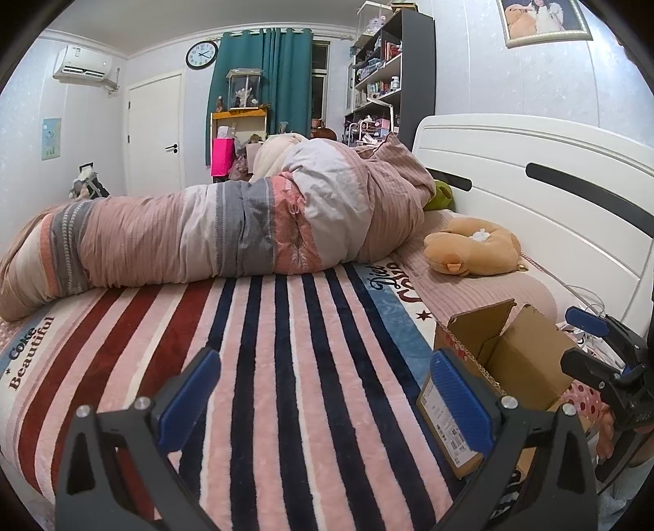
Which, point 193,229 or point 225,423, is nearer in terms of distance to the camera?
point 225,423

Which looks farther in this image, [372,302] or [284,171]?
[284,171]

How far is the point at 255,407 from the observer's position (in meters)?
0.327

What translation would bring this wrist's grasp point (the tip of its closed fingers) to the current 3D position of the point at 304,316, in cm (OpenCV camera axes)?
(-4.7, 5.2, 40.9)

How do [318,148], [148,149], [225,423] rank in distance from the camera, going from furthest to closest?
1. [148,149]
2. [318,148]
3. [225,423]

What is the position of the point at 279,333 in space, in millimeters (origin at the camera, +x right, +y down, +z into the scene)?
(-92, 113, 482)

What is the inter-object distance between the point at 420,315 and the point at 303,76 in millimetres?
2887

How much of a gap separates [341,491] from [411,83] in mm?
1822

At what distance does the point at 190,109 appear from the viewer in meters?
2.165

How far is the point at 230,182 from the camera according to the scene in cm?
66.8

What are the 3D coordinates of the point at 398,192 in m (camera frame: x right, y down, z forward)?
(0.199, -0.230, 0.641)

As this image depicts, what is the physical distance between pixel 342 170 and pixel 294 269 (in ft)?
0.955

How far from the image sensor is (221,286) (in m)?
0.622

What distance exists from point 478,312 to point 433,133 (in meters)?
1.267

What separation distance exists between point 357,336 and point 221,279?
1.322 feet

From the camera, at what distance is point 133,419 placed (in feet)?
0.176

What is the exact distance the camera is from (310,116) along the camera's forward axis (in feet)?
8.021

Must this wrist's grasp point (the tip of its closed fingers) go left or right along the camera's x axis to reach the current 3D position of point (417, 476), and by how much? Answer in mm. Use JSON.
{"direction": "right", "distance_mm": 119}

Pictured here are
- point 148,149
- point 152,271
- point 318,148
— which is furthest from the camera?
point 148,149

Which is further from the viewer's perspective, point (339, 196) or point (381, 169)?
point (381, 169)

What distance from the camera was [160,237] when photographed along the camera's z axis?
0.512 m

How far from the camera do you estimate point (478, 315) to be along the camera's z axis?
0.913 feet

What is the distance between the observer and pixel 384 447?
27.6 cm

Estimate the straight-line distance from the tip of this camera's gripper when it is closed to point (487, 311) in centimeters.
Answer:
25.9

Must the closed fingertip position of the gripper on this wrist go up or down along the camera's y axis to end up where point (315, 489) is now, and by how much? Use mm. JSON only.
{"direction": "down", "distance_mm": 222}

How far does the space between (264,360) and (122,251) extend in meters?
0.458

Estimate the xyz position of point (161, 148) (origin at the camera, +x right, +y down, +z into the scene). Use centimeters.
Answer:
(-203.2, -159.1, 230.5)
